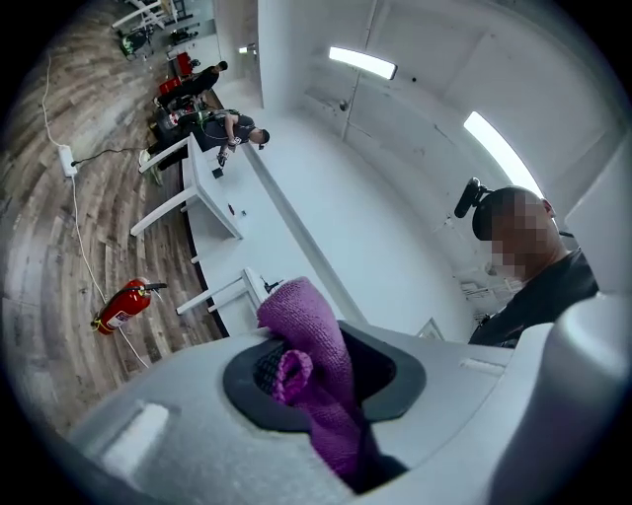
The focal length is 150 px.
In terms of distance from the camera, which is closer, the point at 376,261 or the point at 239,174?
the point at 376,261

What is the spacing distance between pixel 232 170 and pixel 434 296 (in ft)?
11.147

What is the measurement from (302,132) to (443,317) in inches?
142.48

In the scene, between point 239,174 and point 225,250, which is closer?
point 225,250

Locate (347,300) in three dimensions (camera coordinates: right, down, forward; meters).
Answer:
(0.307, 0.545, 1.519)

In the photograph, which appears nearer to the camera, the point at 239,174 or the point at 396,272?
the point at 396,272

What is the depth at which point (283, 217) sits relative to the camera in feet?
5.984

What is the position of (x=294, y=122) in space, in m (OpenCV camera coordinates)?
(-0.460, -2.507, 2.430)

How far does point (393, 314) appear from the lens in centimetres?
142.4

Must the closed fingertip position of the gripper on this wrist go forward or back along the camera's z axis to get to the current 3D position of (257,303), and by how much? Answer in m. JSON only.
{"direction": "forward", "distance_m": 0.860}

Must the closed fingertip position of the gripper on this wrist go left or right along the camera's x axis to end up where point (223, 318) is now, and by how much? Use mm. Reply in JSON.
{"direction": "left", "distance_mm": 1005}

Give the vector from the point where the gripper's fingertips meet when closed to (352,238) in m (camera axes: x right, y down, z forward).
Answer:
(0.378, -0.176, 1.563)

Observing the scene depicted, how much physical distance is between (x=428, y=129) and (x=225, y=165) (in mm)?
2987

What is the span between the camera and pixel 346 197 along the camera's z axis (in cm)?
186.4

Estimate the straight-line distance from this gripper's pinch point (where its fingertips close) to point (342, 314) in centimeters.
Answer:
154.5

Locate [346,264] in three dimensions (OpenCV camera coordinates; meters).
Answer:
(0.296, 0.168, 1.556)

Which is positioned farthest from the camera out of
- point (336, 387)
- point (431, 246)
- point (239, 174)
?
point (239, 174)

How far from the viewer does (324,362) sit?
0.072m

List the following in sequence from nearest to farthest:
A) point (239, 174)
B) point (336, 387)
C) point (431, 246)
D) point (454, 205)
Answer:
point (336, 387) → point (454, 205) → point (431, 246) → point (239, 174)

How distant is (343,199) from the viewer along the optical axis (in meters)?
1.849

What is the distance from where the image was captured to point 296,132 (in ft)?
7.545

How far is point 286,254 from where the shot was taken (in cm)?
166.3

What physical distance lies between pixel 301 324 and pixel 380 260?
5.569 feet

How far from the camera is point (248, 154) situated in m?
2.196

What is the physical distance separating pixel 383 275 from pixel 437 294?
2.735 ft

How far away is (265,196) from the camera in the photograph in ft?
6.270

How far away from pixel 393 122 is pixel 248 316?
303.6 cm
